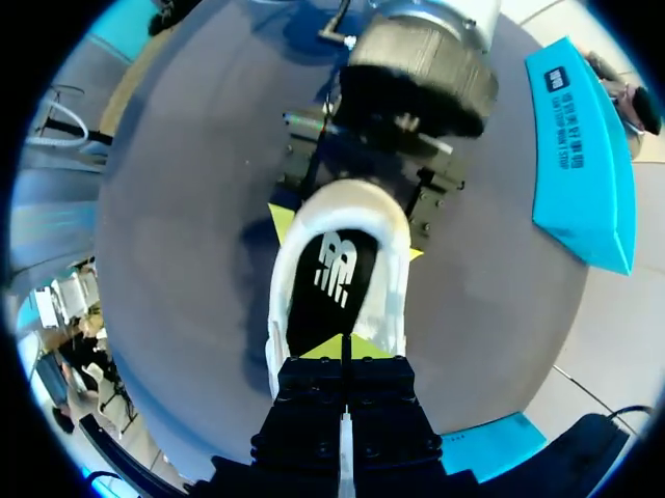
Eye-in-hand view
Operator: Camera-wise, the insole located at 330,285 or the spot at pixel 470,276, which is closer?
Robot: The insole located at 330,285
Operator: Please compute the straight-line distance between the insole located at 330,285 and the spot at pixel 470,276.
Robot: 16.7 centimetres
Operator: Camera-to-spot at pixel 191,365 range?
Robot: 21.2 centimetres
